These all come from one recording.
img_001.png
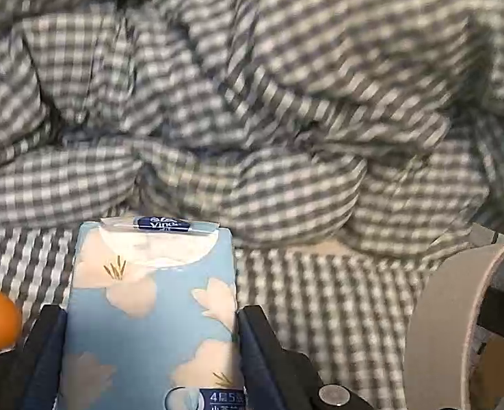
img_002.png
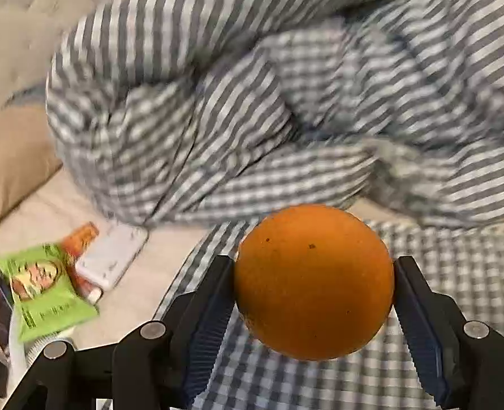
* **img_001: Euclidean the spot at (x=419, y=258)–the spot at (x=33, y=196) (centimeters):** 44.5
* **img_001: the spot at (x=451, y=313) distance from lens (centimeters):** 12.7
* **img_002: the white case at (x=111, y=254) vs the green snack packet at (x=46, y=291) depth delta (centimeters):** 7.8
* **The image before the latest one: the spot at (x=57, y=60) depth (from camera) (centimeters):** 37.6
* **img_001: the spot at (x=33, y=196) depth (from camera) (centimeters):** 38.9
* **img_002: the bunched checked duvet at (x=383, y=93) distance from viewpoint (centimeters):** 36.7
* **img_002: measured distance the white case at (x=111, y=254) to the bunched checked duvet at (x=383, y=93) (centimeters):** 39.6
